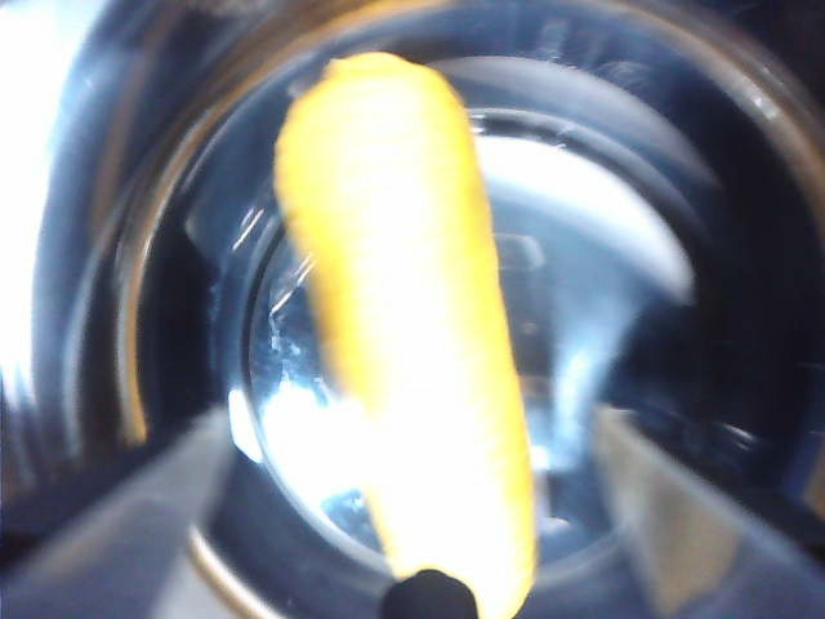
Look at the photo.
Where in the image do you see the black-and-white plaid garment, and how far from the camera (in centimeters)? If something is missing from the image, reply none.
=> none
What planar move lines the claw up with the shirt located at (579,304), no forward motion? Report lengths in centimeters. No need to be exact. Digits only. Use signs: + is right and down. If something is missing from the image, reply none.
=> none
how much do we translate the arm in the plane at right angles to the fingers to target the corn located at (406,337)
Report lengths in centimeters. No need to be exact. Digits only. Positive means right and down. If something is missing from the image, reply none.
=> [0, -3]
